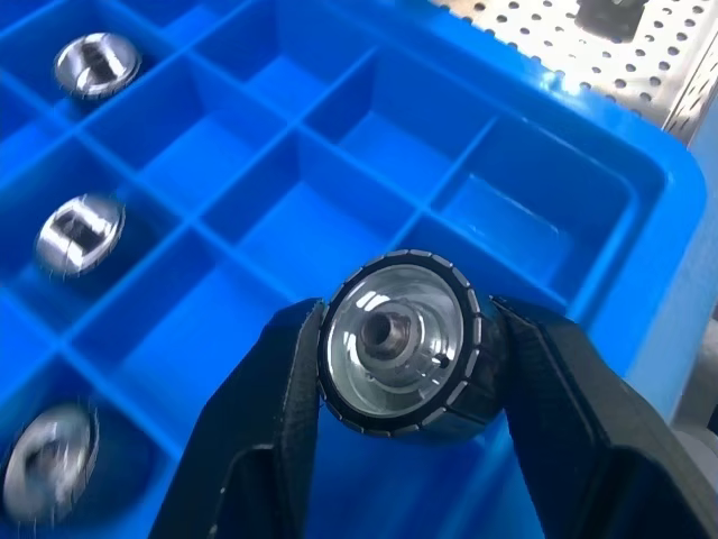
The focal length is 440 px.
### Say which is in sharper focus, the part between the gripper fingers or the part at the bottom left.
The part between the fingers.

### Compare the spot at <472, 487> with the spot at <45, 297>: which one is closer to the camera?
spot at <472, 487>

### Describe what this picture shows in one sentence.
A dark two-fingered gripper holds a round part with a shiny, hollow metallic face and a black ridged rim above a blue compartment tray, with similar shiny parts sitting in some of the compartments on the left.

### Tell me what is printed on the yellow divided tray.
The divided tray is blue, not yellow, and no printing is visible on it.

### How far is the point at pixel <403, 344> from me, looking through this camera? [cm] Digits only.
9.0

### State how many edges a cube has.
12 edges.

